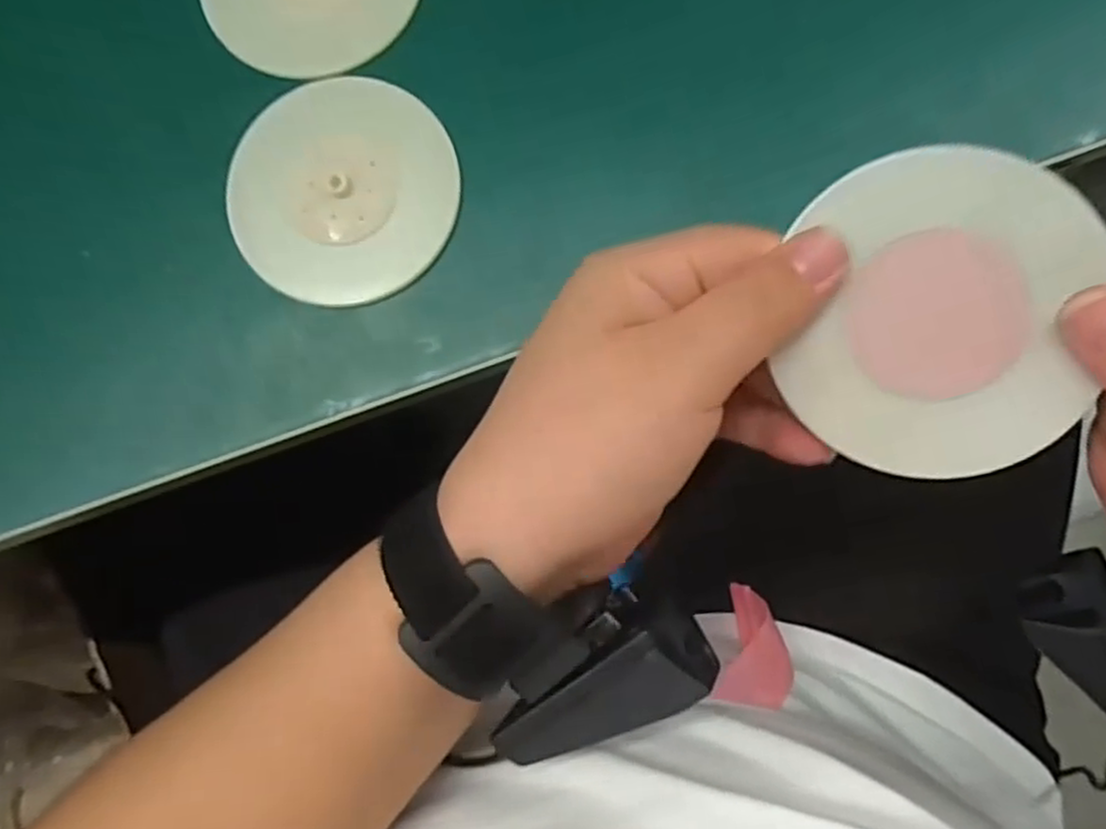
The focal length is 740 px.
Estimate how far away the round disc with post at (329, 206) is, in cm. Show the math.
Opposite edges: (225, 187), (462, 187)
Physical size ≈ 8.8 cm
Size in pixels = 462 − 225 = 237 px
Distance = focal length × physical size / size in pixels = 740 × 8.8 / 237 = 27.5 cm
